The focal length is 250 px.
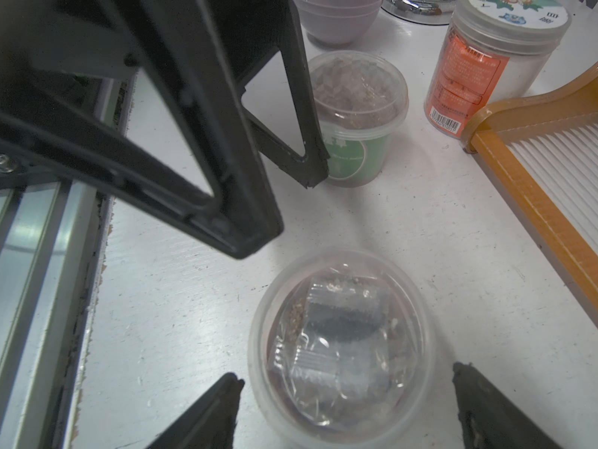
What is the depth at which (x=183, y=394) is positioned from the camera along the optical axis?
0.451 ft

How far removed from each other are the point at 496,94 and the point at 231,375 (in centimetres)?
26.1

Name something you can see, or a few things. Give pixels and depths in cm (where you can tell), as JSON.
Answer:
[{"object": "shelf", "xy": [538, 217], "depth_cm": 15.6}, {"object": "green-labelled cup", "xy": [355, 128], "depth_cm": 15.7}, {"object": "seed container", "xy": [339, 341]}]

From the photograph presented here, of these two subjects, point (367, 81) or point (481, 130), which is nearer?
point (367, 81)

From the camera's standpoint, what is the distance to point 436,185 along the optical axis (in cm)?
20.3

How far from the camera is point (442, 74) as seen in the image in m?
0.208

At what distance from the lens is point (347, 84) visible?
6.78 inches

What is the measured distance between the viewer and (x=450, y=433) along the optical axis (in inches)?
4.62

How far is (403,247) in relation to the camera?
0.573 feet

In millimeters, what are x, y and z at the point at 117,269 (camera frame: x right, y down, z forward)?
(-117, 28, 179)

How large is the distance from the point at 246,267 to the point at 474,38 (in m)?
0.226

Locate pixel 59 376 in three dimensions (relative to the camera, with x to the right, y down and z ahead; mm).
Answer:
(-128, 77, 149)

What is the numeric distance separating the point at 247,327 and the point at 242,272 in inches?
1.34

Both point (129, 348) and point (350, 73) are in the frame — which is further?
point (350, 73)

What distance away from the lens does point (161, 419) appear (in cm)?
13.3

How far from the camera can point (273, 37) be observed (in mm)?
115

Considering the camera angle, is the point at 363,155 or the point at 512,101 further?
the point at 512,101

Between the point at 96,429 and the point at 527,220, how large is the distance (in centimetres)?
30.1
